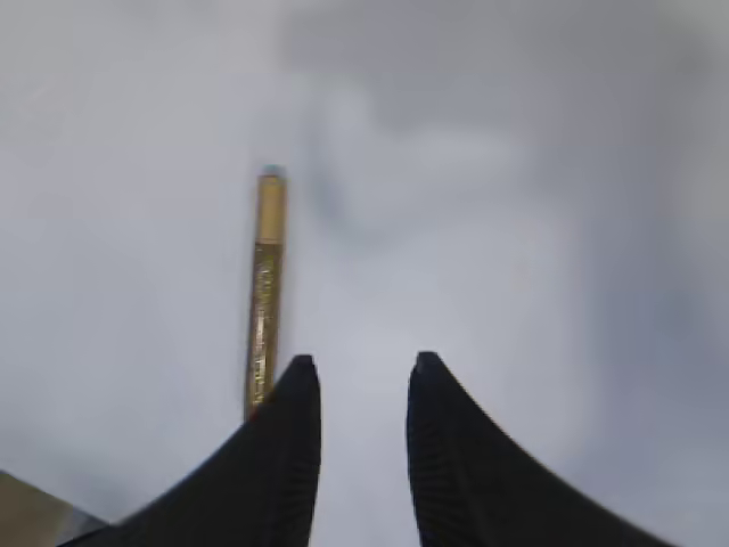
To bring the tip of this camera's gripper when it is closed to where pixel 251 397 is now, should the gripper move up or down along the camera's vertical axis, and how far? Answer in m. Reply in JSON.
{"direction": "down", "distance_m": 0.048}

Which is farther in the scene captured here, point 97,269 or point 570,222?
point 97,269

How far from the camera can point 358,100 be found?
0.259m

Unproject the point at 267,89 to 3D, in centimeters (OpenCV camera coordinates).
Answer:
(-4.7, -7.7, 26.3)

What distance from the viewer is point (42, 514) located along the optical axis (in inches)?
12.59

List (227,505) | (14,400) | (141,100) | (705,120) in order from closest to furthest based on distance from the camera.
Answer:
1. (227,505)
2. (705,120)
3. (141,100)
4. (14,400)

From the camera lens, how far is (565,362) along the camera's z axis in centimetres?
27.0

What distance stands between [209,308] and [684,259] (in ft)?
0.748

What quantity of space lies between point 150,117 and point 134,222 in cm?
5.3

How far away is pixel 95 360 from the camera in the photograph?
0.299 m

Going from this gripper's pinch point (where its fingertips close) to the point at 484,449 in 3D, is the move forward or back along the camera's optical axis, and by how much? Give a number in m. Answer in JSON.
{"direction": "back", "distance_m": 0.040}

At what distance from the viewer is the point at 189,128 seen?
0.270 m

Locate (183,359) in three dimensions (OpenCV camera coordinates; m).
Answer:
(-0.096, 0.056, 0.293)

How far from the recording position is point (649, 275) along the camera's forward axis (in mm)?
259

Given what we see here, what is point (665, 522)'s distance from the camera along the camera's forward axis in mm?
278

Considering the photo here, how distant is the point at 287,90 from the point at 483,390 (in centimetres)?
17.3

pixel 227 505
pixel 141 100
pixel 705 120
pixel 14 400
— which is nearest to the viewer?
pixel 227 505

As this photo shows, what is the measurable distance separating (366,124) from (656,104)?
0.128 m

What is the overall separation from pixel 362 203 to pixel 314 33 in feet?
0.263

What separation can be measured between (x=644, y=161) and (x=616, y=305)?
0.067 m

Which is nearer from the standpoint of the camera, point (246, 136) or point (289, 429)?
point (289, 429)

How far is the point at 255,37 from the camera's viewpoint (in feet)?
0.851

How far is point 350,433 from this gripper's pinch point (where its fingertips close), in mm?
182

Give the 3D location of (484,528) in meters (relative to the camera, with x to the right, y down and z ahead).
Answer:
(0.013, 0.030, 0.062)

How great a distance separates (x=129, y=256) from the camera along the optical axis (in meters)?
0.286

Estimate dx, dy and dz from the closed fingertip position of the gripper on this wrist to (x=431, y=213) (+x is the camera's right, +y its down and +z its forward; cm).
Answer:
(3.2, -4.4, 14.3)

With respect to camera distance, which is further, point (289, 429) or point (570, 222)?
point (570, 222)
